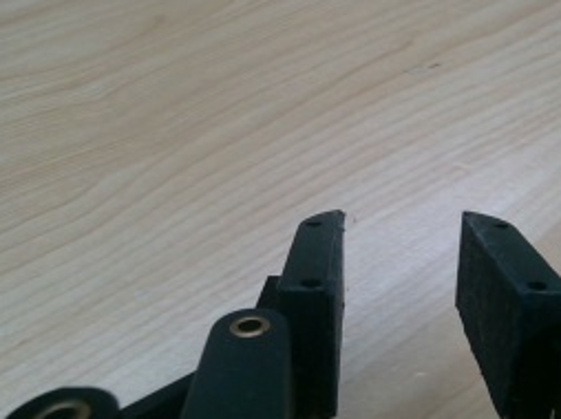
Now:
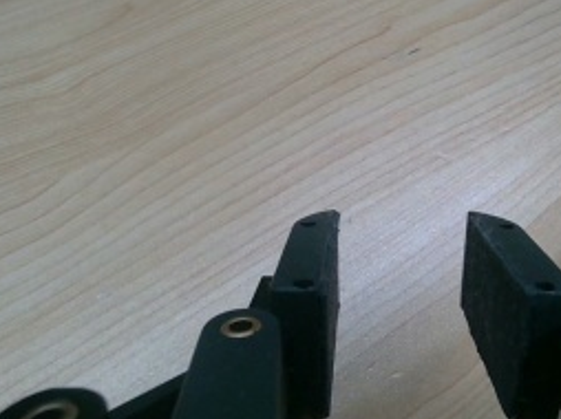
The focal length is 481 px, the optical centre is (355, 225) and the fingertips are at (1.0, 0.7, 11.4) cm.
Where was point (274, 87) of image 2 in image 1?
[301, 97]
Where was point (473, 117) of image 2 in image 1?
[492, 130]
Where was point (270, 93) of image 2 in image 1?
[297, 103]
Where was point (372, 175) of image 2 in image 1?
[395, 183]
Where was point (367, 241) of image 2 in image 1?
[391, 246]
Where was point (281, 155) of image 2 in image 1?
[308, 163]
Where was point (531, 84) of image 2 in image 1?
[548, 99]
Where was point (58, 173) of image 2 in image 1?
[96, 176]
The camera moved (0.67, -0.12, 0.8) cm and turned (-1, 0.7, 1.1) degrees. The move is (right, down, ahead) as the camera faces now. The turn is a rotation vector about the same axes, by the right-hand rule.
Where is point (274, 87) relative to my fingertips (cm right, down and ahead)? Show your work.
Same point in image 1: (301, 97)
Lens distortion: small
Corrected for the turn = (301, 97) rotated by (1, -0.7, -1.1) degrees = (292, 89)
Parallax in x = 292 - 274 = 18 px
Pixels from centre = 292 - 355 = -63 px
Depth = (focal length * move right - pixels from centre * move ahead) / parallax = (481 * 0.67 - (-63) * 0.8) / 18 = (322.27 - (-50.4)) / 18 = 372.67 / 18 = 20.7 cm
Right of the camera = (x - centre x) * depth / focal length = (274 - 355) * 20.7 / 481 = -3.5 cm
Down from the camera = (y - centre y) * depth / focal length = (87 - 225) * 20.7 / 481 = -5.9 cm
From the fingertips = (right, down, depth) - fingertips = (-3.5, -5.9, 20.7) - (1.0, 0.7, 11.4) = (-4.5, -6.6, 9.3) cm
Between the fingers? no
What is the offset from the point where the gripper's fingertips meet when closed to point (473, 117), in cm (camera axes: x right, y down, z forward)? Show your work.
Same point in image 1: (492, 130)
Lens distortion: small
Corrected for the turn = (492, 130) rotated by (1, -0.7, -1.1) degrees = (484, 119)
Parallax in x = 484 - 473 = 11 px
Pixels from centre = 484 - 355 = 129 px
Depth = (focal length * move right - pixels from centre * move ahead) / parallax = (481 * 0.67 - 129 * 0.8) / 11 = (322.27 - 103.2) / 11 = 219.07 / 11 = 19.9 cm
Right of the camera = (x - centre x) * depth / focal length = (473 - 355) * 19.9 / 481 = 4.9 cm
Down from the camera = (y - centre y) * depth / focal length = (117 - 225) * 19.9 / 481 = -4.5 cm
From the fingertips = (right, down, depth) - fingertips = (4.9, -4.5, 19.9) - (1.0, 0.7, 11.4) = (3.9, -5.2, 8.5) cm
Between the fingers? no
